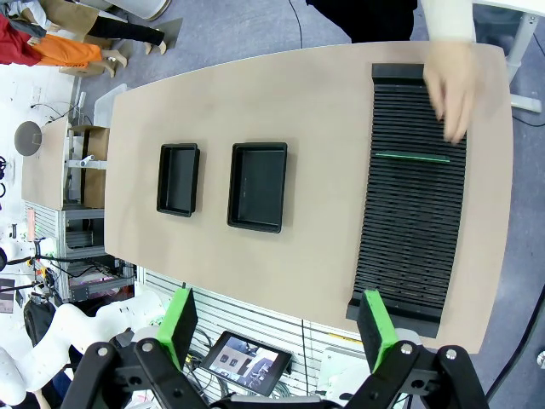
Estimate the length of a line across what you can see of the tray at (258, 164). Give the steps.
Real size ~ 19.0 cm
Edges: (253, 229), (260, 142)
Size in the image = sqrt((260 - 253)**2 + (229 - 142)**2) = 87 px
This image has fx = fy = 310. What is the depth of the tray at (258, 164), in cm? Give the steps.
Depth = focal length * real size / size in the image = 310 * 19.0 / 87 = 67.7 cm
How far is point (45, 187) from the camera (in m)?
1.710
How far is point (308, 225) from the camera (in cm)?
62.8
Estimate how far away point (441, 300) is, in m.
0.475
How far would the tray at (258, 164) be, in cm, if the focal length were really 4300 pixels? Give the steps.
Depth = focal length * real size / size in the image = 4300 * 19.0 / 87 = 939.1 cm
